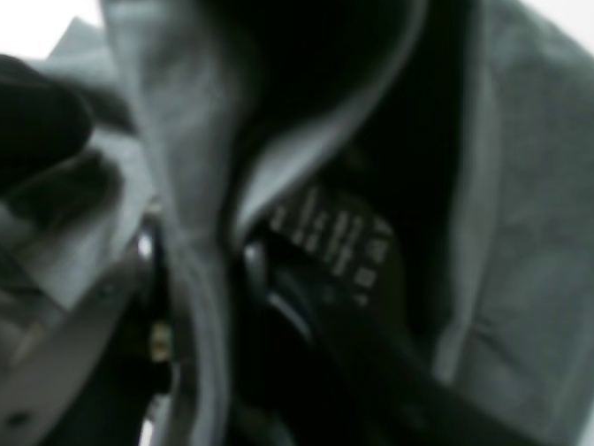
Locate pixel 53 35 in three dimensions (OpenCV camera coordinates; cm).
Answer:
(-11.5, -8.9, 21.6)

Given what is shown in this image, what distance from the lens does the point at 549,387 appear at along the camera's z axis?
0.553 ft

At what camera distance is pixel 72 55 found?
0.698 ft

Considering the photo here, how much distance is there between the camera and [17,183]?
189 millimetres

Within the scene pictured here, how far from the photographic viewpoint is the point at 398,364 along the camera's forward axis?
0.228 feet

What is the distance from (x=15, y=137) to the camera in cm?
16.3

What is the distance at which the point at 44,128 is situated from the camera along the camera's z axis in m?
0.17

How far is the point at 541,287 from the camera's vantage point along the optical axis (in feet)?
0.55

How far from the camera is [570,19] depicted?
199 millimetres

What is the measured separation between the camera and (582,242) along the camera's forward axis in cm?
17.0

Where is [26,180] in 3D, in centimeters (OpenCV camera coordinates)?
(-11.4, -1.8, 18.9)

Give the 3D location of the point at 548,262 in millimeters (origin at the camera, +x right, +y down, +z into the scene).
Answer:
(77, 13, 169)
